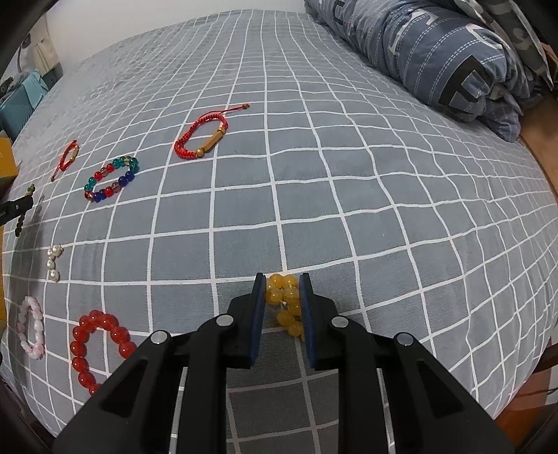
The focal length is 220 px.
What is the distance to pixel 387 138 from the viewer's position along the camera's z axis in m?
0.209

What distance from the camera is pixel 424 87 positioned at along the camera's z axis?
28.5 cm

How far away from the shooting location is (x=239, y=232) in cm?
15.2

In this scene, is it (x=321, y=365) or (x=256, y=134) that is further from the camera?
(x=256, y=134)

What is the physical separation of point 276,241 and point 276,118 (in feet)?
0.490

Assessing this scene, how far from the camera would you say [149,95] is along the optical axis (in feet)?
0.902

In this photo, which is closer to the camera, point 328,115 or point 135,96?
point 328,115

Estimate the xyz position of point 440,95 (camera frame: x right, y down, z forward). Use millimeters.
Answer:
(289, -245, 263)

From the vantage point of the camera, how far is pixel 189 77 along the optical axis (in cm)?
31.6

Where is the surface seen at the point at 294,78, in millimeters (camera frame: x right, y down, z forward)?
(15, -250, 298)

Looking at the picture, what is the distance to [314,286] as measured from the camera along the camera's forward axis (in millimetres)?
137

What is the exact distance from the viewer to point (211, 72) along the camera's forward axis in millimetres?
322

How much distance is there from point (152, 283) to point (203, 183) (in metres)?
0.092

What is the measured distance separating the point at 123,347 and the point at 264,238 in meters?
0.134

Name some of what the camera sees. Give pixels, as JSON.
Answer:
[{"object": "red braided cord bracelet", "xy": [204, 140]}, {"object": "yellow glass-bead bracelet", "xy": [287, 302]}]

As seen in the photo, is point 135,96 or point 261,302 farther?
point 135,96

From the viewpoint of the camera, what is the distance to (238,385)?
0.337 ft

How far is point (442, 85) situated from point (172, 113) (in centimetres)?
44.1
